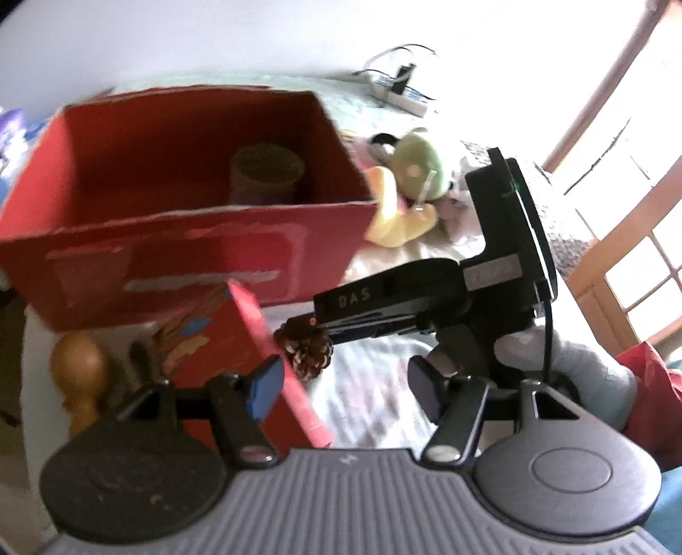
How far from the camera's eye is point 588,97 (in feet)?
3.140

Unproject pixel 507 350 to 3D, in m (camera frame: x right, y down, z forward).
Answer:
(0.093, 0.037, 0.168)

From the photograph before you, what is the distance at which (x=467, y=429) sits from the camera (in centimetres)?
6.9

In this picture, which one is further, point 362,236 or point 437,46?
point 437,46

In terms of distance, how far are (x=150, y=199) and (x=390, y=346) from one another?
313 millimetres

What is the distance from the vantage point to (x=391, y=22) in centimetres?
54.1

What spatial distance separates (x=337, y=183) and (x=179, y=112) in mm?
185

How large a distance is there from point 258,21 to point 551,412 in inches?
28.20

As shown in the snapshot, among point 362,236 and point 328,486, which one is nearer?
point 328,486

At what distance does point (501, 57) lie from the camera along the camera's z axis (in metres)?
0.713

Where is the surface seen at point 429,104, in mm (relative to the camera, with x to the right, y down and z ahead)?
(189, -431, 648)

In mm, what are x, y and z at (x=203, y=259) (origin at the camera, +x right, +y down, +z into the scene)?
(-100, -18, 201)

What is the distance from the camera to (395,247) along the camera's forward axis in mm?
377

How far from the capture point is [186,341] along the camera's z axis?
19.9 cm

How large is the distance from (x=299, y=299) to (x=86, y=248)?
0.191m

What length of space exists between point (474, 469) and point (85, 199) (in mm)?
427

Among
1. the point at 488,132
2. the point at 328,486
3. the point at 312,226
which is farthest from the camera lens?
the point at 488,132

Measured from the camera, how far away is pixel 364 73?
0.649 metres

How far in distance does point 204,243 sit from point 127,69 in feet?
1.866

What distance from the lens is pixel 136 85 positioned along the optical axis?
43.8 centimetres

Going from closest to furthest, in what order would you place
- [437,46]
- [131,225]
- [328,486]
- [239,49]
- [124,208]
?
1. [328,486]
2. [131,225]
3. [124,208]
4. [239,49]
5. [437,46]

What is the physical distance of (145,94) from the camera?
0.222m

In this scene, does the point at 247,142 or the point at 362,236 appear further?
the point at 247,142
